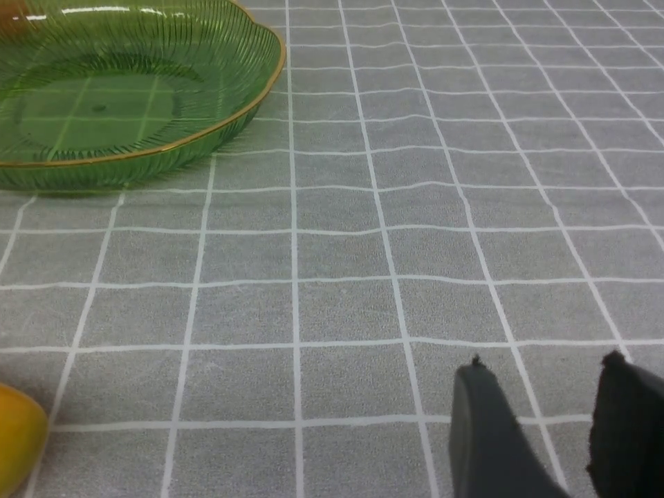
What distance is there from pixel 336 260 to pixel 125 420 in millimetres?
132

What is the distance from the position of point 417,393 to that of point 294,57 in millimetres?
337

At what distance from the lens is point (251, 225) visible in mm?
349

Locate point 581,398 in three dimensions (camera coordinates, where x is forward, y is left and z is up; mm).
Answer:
(271, -105, -64)

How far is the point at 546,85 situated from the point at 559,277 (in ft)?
0.717

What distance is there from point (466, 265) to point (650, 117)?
222 mm

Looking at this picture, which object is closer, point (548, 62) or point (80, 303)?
point (80, 303)

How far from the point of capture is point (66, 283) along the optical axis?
309 mm

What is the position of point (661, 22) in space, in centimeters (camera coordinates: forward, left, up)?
(58.9, -29.8, 20.5)

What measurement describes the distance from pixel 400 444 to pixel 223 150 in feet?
0.758

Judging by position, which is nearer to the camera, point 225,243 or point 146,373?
point 146,373

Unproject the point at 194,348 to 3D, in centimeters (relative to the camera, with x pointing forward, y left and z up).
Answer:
(28.2, 6.3, -4.6)

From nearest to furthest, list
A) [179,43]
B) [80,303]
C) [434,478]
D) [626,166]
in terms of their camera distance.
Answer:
[434,478] < [80,303] < [626,166] < [179,43]

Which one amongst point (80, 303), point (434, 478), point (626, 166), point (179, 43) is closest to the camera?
point (434, 478)

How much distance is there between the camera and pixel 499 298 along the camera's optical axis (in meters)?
0.314

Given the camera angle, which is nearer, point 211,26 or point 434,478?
point 434,478

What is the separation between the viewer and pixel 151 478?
235 mm

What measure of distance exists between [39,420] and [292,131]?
26.5cm

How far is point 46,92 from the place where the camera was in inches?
17.83

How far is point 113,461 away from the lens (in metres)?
0.240

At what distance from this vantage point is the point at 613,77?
0.501m

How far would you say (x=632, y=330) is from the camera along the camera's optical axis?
301 mm

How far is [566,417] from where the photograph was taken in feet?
0.865
